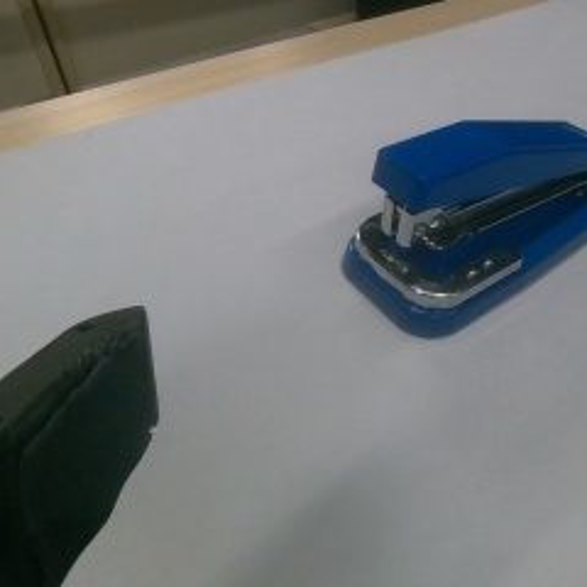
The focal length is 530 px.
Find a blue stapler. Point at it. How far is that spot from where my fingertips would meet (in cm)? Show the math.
Where the fingertips would meet: at (388, 329), depth ≈ 11.4 cm
Blue stapler: at (505, 199), depth ≈ 20.8 cm
Forward = object depth - fingertip depth = 20.8 - 11.4 = 9.4 cm
Right of the fingertips ≈ 5.4 cm
Down from the fingertips ≈ -4.5 cm
Total distance = √(forward² + right² + down²) = √(9.4² + 5.4² + (-4.5)²) = 11.7 cm
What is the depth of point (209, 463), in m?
0.16
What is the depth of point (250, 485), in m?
0.15
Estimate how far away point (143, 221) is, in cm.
23.7
